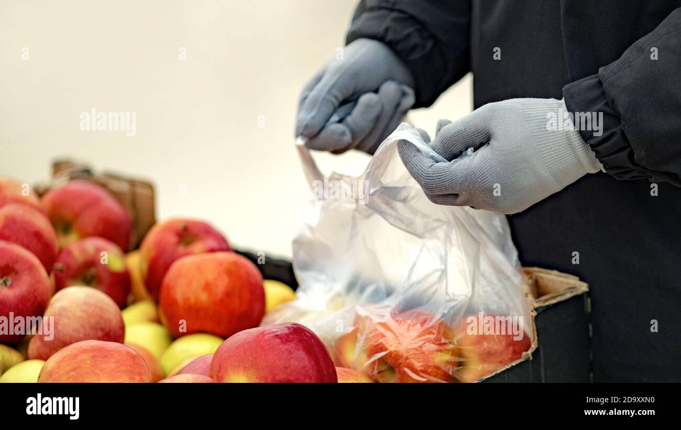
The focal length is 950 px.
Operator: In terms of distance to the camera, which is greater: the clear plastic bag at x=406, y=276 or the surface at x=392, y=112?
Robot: the surface at x=392, y=112
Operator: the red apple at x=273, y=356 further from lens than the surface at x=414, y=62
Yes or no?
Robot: no
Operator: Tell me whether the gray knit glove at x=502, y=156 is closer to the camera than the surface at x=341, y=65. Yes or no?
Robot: yes
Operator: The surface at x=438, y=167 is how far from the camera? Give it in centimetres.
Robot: approx. 78.4 centimetres
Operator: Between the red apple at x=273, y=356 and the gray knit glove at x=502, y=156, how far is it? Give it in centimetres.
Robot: approx. 24.5 centimetres
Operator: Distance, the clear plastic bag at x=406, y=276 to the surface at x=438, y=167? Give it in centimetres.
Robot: approx. 15.0 centimetres
